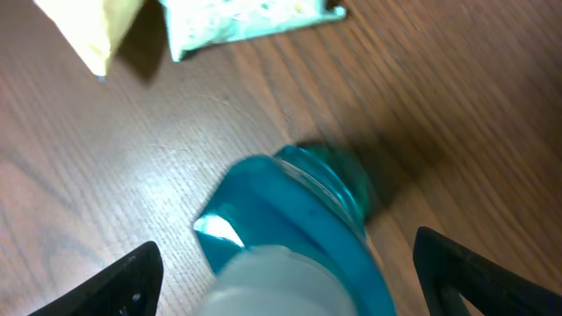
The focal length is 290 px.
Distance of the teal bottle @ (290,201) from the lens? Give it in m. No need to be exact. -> About 0.08 metres
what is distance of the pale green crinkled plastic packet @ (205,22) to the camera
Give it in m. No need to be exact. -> About 0.18 metres
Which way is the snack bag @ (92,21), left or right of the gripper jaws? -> Left
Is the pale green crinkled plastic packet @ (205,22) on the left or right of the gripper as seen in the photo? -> Left
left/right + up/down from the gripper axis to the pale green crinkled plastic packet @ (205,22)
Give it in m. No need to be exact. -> Left by 0.05 metres, up by 0.07 metres
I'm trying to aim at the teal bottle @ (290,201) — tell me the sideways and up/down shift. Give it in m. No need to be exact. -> Right by 0.00 metres, up by 0.03 metres
